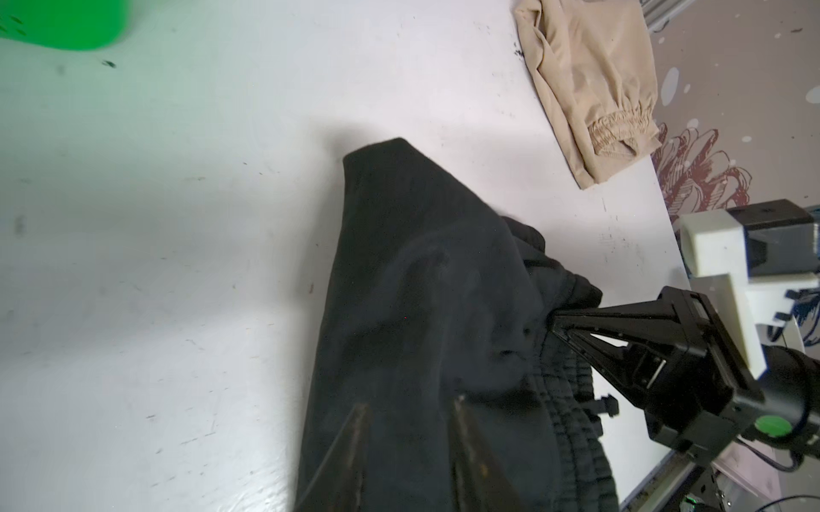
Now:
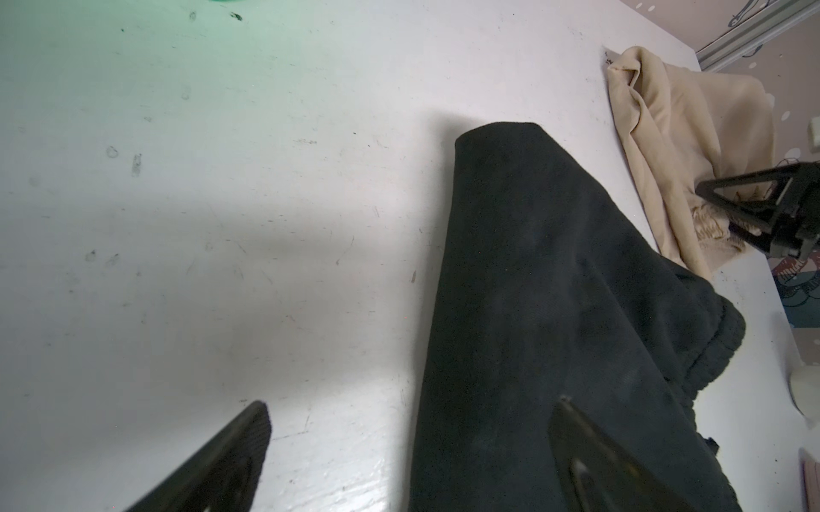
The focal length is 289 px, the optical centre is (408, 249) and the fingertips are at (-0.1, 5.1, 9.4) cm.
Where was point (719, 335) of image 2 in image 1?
[565, 309]
